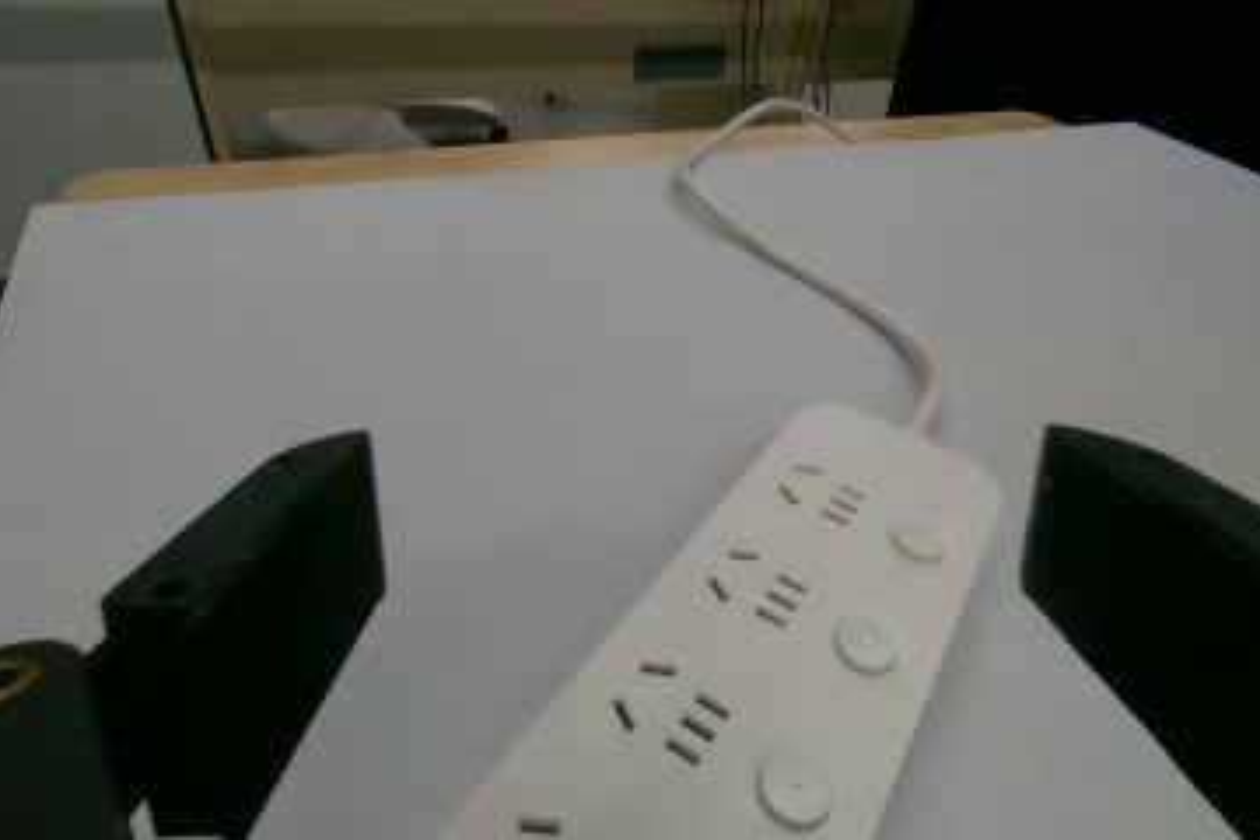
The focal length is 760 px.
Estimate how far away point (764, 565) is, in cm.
19.6
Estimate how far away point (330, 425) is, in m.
0.270
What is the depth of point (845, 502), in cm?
21.7
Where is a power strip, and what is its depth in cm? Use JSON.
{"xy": [789, 631], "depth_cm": 18.1}
